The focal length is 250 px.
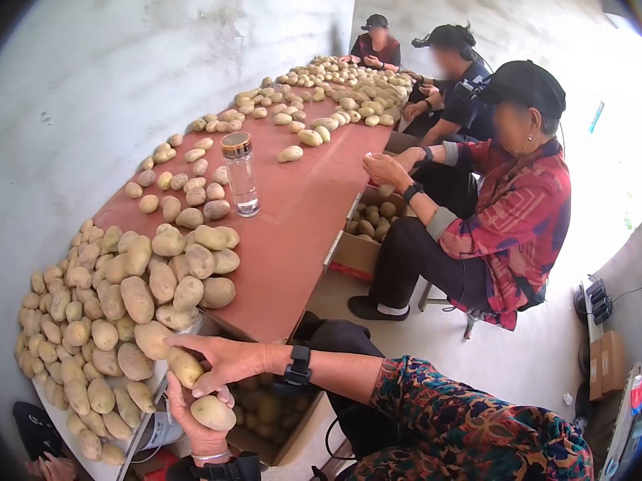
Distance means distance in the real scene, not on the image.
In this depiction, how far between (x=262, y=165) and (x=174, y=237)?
0.404m

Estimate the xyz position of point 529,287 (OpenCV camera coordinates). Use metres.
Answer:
(0.618, 0.138, 0.527)

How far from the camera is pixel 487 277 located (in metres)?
0.542

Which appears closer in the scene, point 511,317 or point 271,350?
point 271,350

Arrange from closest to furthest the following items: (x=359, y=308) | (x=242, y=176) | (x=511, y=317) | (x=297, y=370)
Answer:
(x=297, y=370) < (x=242, y=176) < (x=511, y=317) < (x=359, y=308)

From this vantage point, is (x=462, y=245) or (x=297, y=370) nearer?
(x=297, y=370)

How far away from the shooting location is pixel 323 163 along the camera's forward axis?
754 mm

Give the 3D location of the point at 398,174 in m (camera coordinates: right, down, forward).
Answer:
(0.193, -0.167, 0.580)

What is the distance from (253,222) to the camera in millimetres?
592

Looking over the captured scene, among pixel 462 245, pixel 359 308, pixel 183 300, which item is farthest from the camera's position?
pixel 359 308

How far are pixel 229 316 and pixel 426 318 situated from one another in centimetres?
76.3

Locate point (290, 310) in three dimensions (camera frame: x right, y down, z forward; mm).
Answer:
(-59, 135, 459)

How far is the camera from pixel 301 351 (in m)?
0.314

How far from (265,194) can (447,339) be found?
2.843ft

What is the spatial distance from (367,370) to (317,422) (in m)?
0.277

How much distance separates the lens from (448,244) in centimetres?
50.5

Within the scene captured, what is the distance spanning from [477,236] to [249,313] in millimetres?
500

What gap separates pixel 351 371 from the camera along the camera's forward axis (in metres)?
0.303

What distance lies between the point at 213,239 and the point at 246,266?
103 millimetres

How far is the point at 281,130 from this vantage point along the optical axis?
890 millimetres

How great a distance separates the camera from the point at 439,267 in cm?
55.1

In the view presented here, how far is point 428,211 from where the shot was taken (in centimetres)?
53.6

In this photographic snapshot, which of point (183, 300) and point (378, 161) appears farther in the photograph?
point (378, 161)
